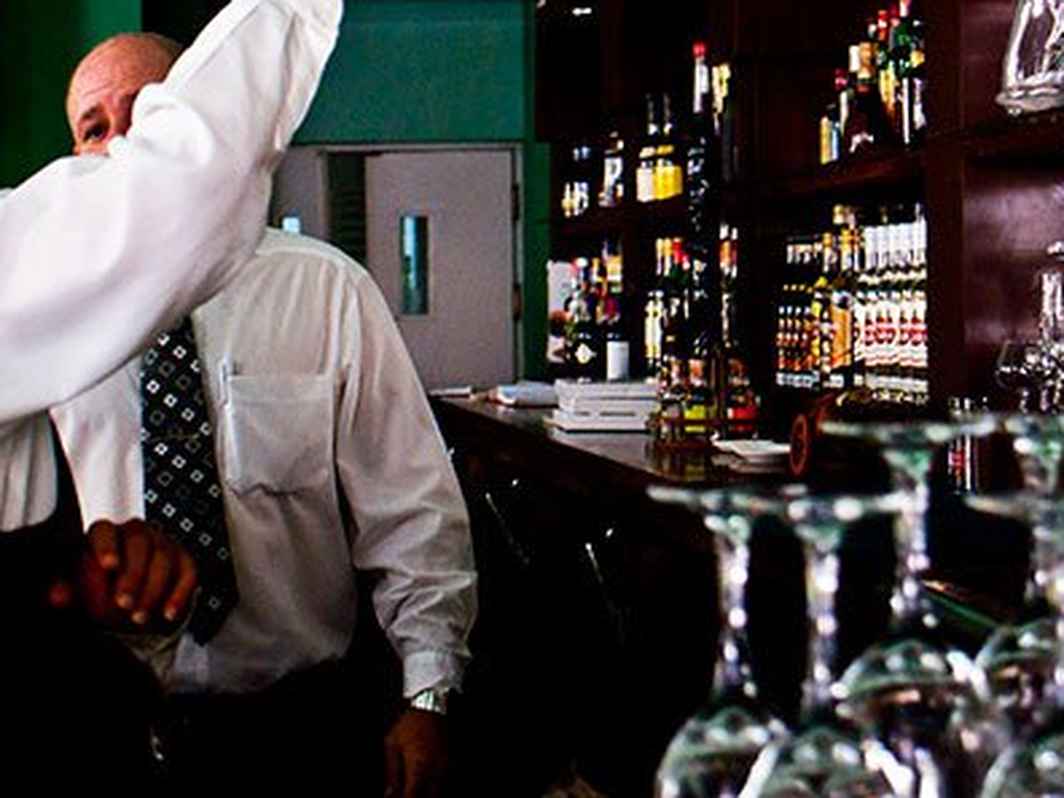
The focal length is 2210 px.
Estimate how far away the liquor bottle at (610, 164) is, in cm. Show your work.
Edge pixels: (615, 130), (610, 207)
Actual span ≈ 23.6 cm
Span in pixels = √((615 − 610)² + (207 − 130)²) = 77 px
Distance from the camera = focal length × actual span / span in pixels = 2210 × 23.6 / 77 = 677.4 cm
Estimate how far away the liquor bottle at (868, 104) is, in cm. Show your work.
Edge pixels: (855, 42), (871, 151)
Actual span ≈ 23.0 cm
Span in pixels = √((871 − 855)² + (151 − 42)²) = 110 px
Distance from the camera = focal length × actual span / span in pixels = 2210 × 23.0 / 110 = 462.1 cm
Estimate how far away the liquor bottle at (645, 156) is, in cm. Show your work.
Edge pixels: (649, 95), (646, 203)
Actual span ≈ 30.5 cm
Span in pixels = √((649 − 646)² + (203 − 95)²) = 108 px
Distance from the camera = focal length × actual span / span in pixels = 2210 × 30.5 / 108 = 624.1 cm
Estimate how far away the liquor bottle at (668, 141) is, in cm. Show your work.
Edge pixels: (669, 95), (669, 199)
Actual span ≈ 29.1 cm
Span in pixels = 199 − 95 = 104 px
Distance from the camera = focal length × actual span / span in pixels = 2210 × 29.1 / 104 = 618.4 cm
